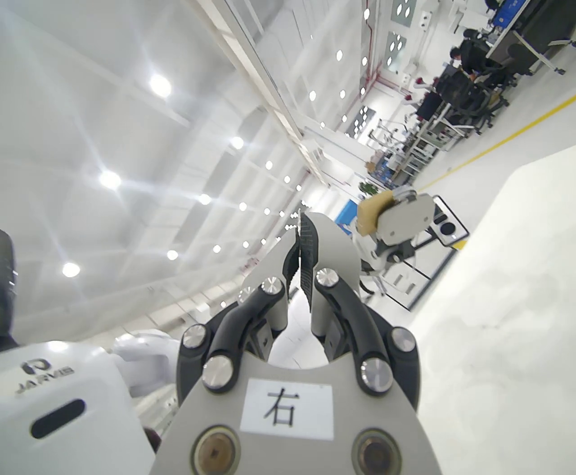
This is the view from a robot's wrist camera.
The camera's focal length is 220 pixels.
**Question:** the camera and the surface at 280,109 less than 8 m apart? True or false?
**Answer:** true

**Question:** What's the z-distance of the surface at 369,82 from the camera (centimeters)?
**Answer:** 638.7 cm

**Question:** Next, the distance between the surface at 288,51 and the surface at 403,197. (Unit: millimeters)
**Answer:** 5006 mm

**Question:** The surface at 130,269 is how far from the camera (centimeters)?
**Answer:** 388.9 cm

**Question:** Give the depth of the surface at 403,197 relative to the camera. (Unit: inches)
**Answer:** 7.5 in

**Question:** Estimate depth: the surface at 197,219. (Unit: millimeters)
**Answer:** 4539 mm

